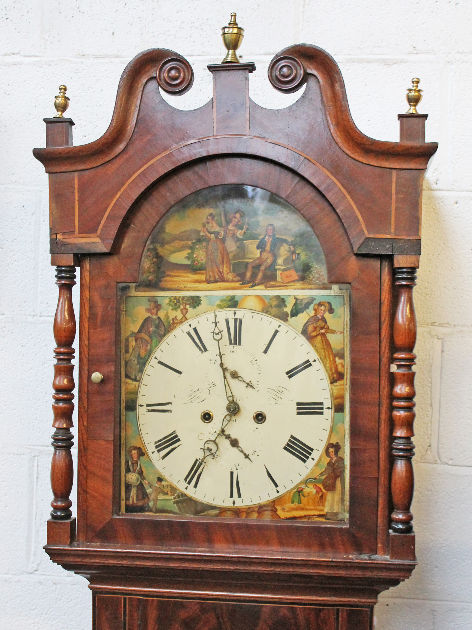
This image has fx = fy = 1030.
[request] Camera-wise, the painted clock dial or pixel <3, 279>, which is closer? Reply in plain English.
[reply] I'd say the painted clock dial.
[request] Camera-wise, pixel <411, 207> or pixel <451, 419>, which is closer? Reply in plain English.
[reply] I'd say pixel <411, 207>.
[request] Any idea how far pixel <411, 207> is from the painted clock dial at pixel <233, 407>? Reply in plain English.
[reply] 39 centimeters or so.
[request] the depth at the arched dial painting? Reply in plain English.
[reply] About 154 centimeters from the camera.
